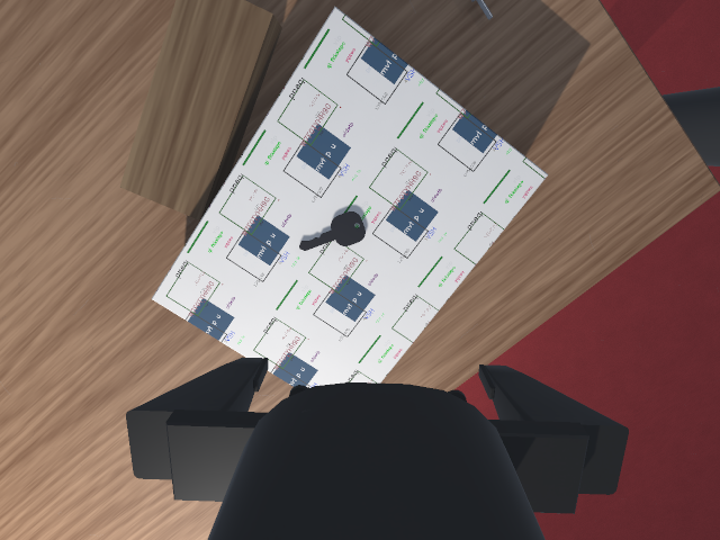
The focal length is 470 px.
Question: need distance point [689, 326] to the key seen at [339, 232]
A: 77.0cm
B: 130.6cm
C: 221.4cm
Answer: B

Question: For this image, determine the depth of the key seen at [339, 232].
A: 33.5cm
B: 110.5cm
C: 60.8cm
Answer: A

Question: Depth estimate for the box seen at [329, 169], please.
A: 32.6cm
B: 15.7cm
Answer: A

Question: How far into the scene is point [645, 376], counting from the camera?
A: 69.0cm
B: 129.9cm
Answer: B

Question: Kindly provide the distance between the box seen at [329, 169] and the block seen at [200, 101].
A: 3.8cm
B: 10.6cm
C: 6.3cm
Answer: B

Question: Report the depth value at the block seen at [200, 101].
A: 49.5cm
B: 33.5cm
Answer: B

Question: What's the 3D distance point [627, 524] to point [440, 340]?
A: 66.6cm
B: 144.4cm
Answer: B

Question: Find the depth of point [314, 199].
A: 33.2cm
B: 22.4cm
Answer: A

